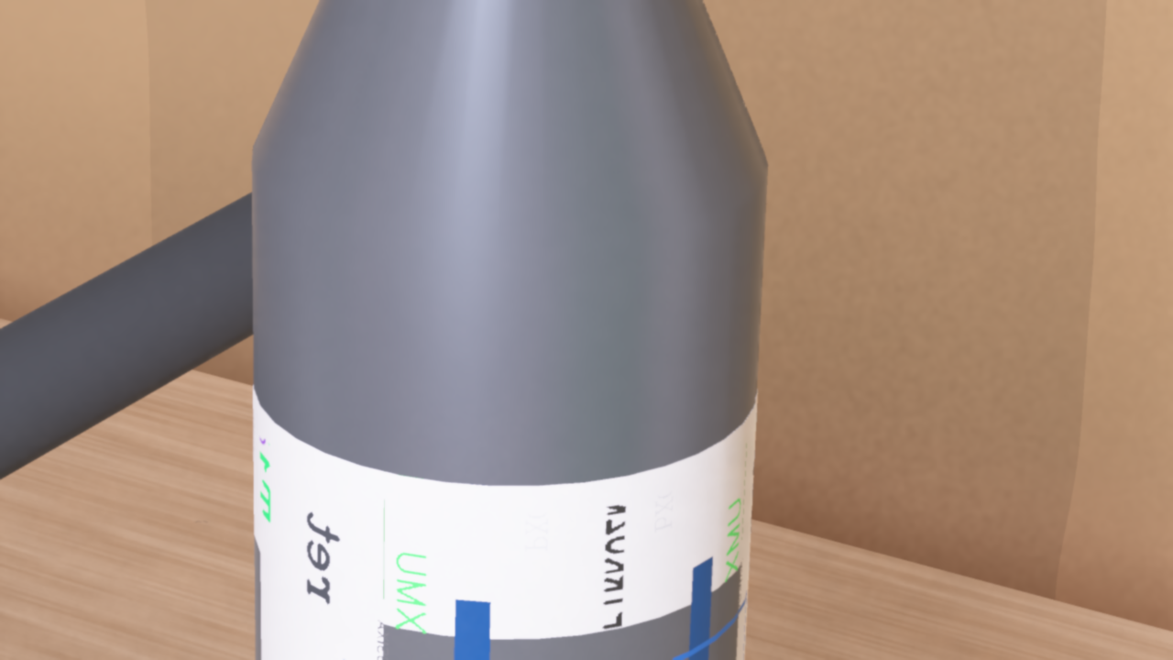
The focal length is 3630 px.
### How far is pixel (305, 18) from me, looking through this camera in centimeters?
96.5

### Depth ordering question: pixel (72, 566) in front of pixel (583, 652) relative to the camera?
nope

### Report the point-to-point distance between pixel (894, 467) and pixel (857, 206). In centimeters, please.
6.9

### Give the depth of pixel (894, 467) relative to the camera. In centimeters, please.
91.7

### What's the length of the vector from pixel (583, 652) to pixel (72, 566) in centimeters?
31.9

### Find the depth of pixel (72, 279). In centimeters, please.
103.7

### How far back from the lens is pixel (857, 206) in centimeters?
89.8

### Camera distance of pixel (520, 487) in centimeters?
51.4

